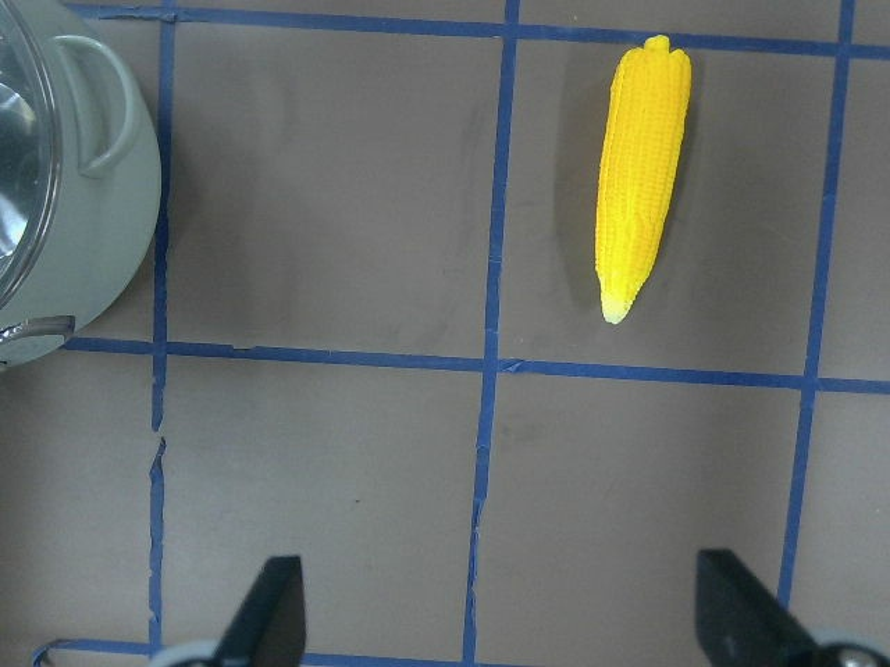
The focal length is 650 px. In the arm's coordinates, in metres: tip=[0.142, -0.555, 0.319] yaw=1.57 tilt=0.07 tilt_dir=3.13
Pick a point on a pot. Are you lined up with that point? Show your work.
Pot: at (78, 142)
Spot straight below the gripper: (468, 400)
Error right in the image ≈ -0.204 m
Error up in the image ≈ 0.159 m
Image right, in the arm's axes = (cos(yaw), sin(yaw)) = (cos(1.57), sin(1.57)) = (0.001, 1.000)
Image up, in the arm's axes = (-sin(yaw), cos(yaw)) = (-1.000, 0.001)
Move = error right · image right + error up · image up = -0.204 · (0.001, 1.000) + 0.159 · (-1.000, 0.001) = (-0.159, -0.204) m
New position = tip + move = (0.142, -0.555) + (-0.159, -0.204) = (-0.017, -0.759) m
Length of the move = √((-0.159)² + (-0.204)²) = 0.259 m
Lined up (within 0.02 m)? 0.259 ≥ 0.02, so no
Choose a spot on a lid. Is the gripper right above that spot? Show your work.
Lid: at (20, 132)
Spot straight below the gripper: (468, 400)
Error right in the image ≈ -0.287 m
Error up in the image ≈ 0.188 m
Image right, in the arm's axes = (cos(yaw), sin(yaw)) = (cos(1.57), sin(1.57)) = (0.001, 1.000)
Image up, in the arm's axes = (-sin(yaw), cos(yaw)) = (-1.000, 0.001)
Move = error right · image right + error up · image up = -0.287 · (0.001, 1.000) + 0.188 · (-1.000, 0.001) = (-0.188, -0.287) m
New position = tip + move = (0.142, -0.555) + (-0.188, -0.287) = (-0.046, -0.842) m
Length of the move = √((-0.188)² + (-0.287)²) = 0.343 m
Lined up (within 0.02 m)? 0.343 ≥ 0.02, so no
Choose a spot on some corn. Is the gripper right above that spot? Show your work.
Corn: at (654, 75)
Spot straight below the gripper: (468, 400)
Error right in the image ≈ 0.121 m
Error up in the image ≈ 0.211 m
Image right, in the arm's axes = (cos(yaw), sin(yaw)) = (cos(1.57), sin(1.57)) = (0.001, 1.000)
Image up, in the arm's axes = (-sin(yaw), cos(yaw)) = (-1.000, 0.001)
Move = error right · image right + error up · image up = 0.121 · (0.001, 1.000) + 0.211 · (-1.000, 0.001) = (-0.211, 0.121) m
New position = tip + move = (0.142, -0.555) + (-0.211, 0.121) = (-0.069, -0.434) m
Length of the move = √((-0.211)² + 0.121²) = 0.243 m
Lined up (within 0.02 m)? 0.243 ≥ 0.02, so no
